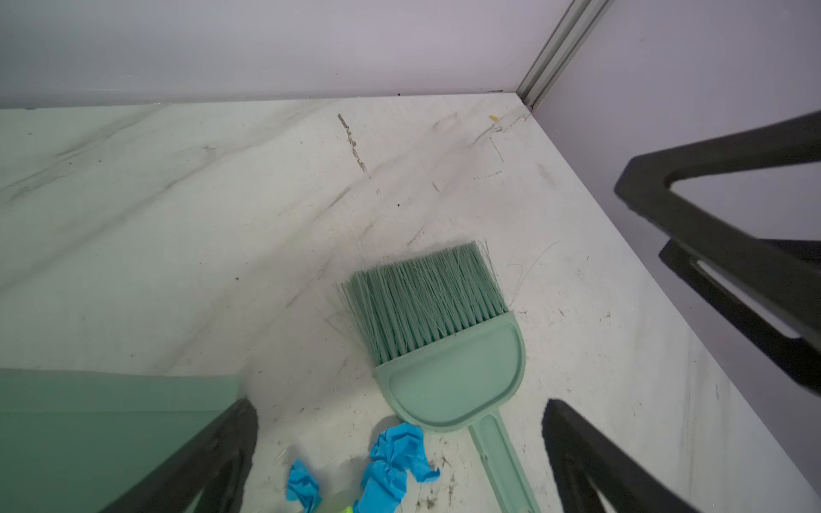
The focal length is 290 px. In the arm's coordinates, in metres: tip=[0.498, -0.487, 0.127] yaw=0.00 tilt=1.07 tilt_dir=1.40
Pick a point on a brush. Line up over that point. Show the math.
Brush: at (453, 376)
Spot straight below the gripper: (351, 436)
Error right in the image ≈ 0.069 m
Error up in the image ≈ 0.034 m
Image right, in the arm's axes = (cos(yaw), sin(yaw)) = (cos(0.00), sin(0.00)) = (1.000, 0.000)
Image up, in the arm's axes = (-sin(yaw), cos(yaw)) = (0.000, 1.000)
Move = error right × image right + error up × image up = 0.069 × (1.000, 0.000) + 0.034 × (0.000, 1.000) = (0.069, 0.034) m
Goal = tip + move = (0.498, -0.487) + (0.069, 0.034) = (0.567, -0.453) m
Distance to move = √(0.069² + 0.034²) = 0.077 m
Lined up before the move (within 0.02 m)? 0.077 ≥ 0.02, so no
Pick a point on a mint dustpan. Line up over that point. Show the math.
Mint dustpan: at (89, 426)
Spot straight below the gripper: (351, 436)
Error right in the image ≈ -0.128 m
Error up in the image ≈ 0.003 m
Image right, in the arm's axes = (cos(yaw), sin(yaw)) = (cos(0.00), sin(0.00)) = (1.000, 0.000)
Image up, in the arm's axes = (-sin(yaw), cos(yaw)) = (0.000, 1.000)
Move = error right × image right + error up × image up = -0.128 × (1.000, 0.000) + 0.003 × (0.000, 1.000) = (-0.128, 0.003) m
Goal = tip + move = (0.498, -0.487) + (-0.128, 0.003) = (0.370, -0.484) m
Distance to move = √((-0.128)² + 0.003²) = 0.128 m
Lined up before the move (within 0.02 m)? 0.128 ≥ 0.02, so no
